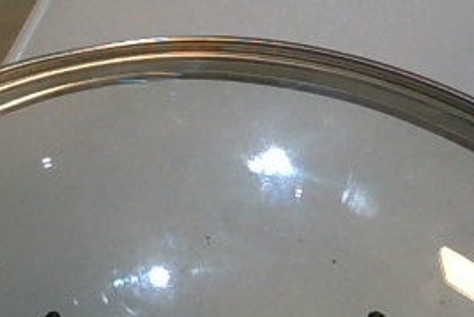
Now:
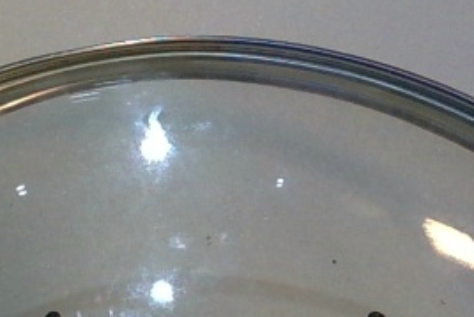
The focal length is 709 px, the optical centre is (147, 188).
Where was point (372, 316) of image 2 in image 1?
on the gripper
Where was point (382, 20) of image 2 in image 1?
hidden
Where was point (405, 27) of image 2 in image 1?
hidden
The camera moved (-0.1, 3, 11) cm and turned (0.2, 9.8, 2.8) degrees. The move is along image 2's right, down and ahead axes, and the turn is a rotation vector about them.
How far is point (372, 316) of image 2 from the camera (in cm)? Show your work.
In image 1: it moves with the camera, so can't triangulate
Depth by eye: about 10.1 cm
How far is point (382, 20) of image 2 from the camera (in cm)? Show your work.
In image 1: hidden, so can't triangulate
Depth by eye: about 25.1 cm
